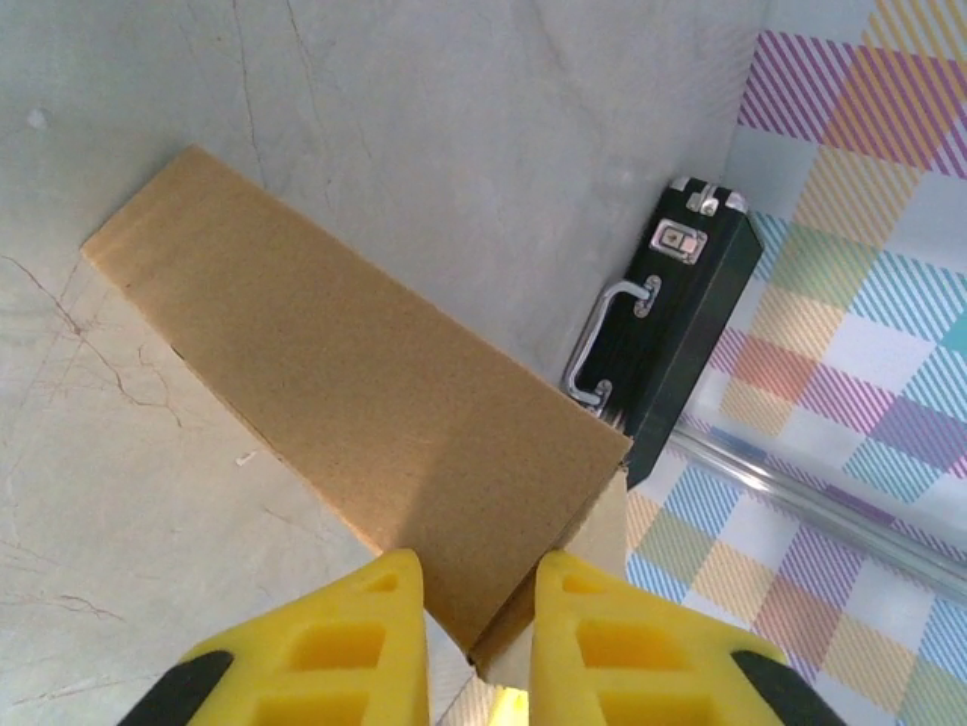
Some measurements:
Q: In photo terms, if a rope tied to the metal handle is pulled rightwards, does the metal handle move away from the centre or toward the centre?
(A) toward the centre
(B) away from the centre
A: B
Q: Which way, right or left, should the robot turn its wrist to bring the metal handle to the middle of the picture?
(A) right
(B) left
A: A
